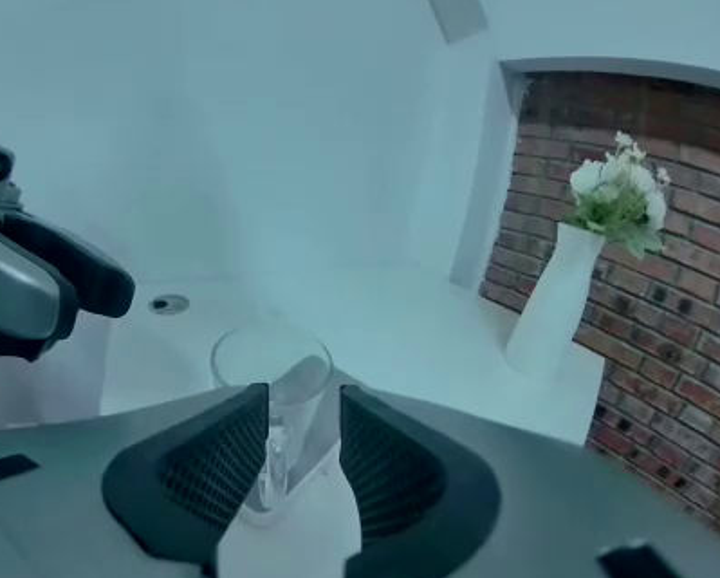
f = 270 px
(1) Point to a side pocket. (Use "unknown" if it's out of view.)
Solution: unknown
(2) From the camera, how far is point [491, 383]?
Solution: Approximately 418 mm
